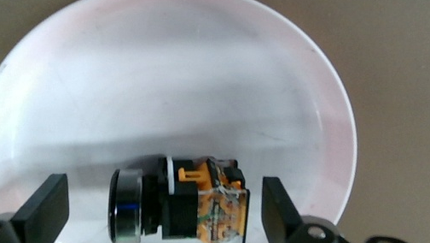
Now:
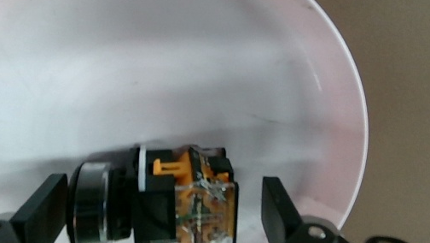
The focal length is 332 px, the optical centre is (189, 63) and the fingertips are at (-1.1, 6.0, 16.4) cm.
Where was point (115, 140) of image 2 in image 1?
[145, 150]
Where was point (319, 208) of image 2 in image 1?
[318, 209]
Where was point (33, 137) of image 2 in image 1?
[76, 145]
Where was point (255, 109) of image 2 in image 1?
[263, 129]
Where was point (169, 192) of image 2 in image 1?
[193, 196]
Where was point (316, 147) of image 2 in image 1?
[314, 161]
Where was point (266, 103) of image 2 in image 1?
[273, 123]
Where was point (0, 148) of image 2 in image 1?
[47, 154]
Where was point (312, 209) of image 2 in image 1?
[312, 210]
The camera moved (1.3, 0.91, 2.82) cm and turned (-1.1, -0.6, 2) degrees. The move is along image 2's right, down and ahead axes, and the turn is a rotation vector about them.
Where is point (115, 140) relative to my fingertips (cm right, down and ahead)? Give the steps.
In image 1: (145, 150)
Lens distortion: small
With the camera's turn undone = (145, 150) rotated by (1.1, 0.6, -2) degrees = (152, 145)
Parallax in x = 152 - 115 = 37 px
Pixels from centre = 152 - 189 = -37 px
Depth = (focal length * move right - pixels from centre * move ahead) / parallax = (332 * 1.3 - (-37) * 2.82) / 37 = (431.6 - (-104.34)) / 37 = 535.94 / 37 = 14.5 cm
Right of the camera = (x - centre x) * depth / focal length = (115 - 189) * 14.5 / 332 = -3.2 cm
Down from the camera = (y - centre y) * depth / focal length = (140 - 63) * 14.5 / 332 = 3.4 cm
Offset = (right, down, depth) - fingertips = (-3.2, 3.4, 14.5) - (-1.1, 6.0, 16.4) = (-2.1, -2.6, -1.9) cm
Between the fingers? no
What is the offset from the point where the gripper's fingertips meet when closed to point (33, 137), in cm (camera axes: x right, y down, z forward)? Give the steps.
In image 1: (76, 145)
Lens distortion: small
With the camera's turn undone = (76, 145) rotated by (1.1, 0.6, -2) degrees = (83, 142)
Parallax in x = 83 - 33 = 50 px
Pixels from centre = 83 - 189 = -106 px
Depth = (focal length * move right - pixels from centre * move ahead) / parallax = (332 * 1.3 - (-106) * 2.82) / 50 = (431.6 - (-298.92)) / 50 = 730.52 / 50 = 14.6 cm
Right of the camera = (x - centre x) * depth / focal length = (33 - 189) * 14.6 / 332 = -6.9 cm
Down from the camera = (y - centre y) * depth / focal length = (137 - 63) * 14.6 / 332 = 3.3 cm
Offset = (right, down, depth) - fingertips = (-6.9, 3.3, 14.6) - (-1.1, 6.0, 16.4) = (-5.8, -2.7, -1.8) cm
Between the fingers? no
